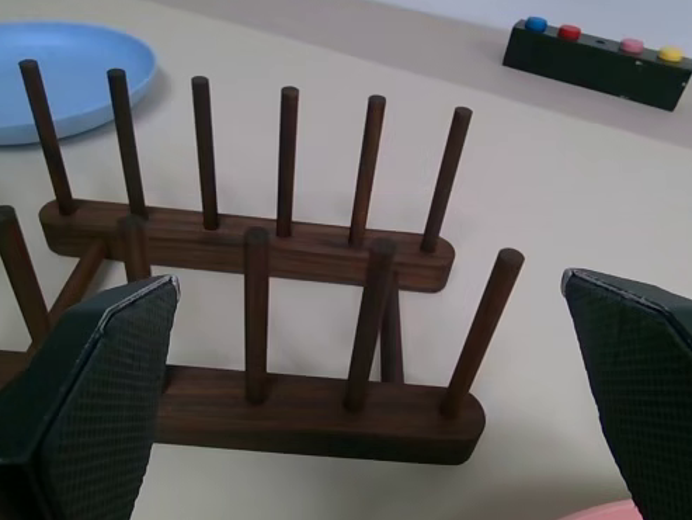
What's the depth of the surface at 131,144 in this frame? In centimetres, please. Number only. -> 24.5
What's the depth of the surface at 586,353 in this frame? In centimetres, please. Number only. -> 9.8
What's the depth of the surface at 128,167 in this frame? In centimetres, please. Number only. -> 26.2
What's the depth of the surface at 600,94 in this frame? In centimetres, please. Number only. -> 54.7
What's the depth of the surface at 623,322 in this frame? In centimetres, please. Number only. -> 8.4
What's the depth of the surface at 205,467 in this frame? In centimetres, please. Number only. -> 19.9
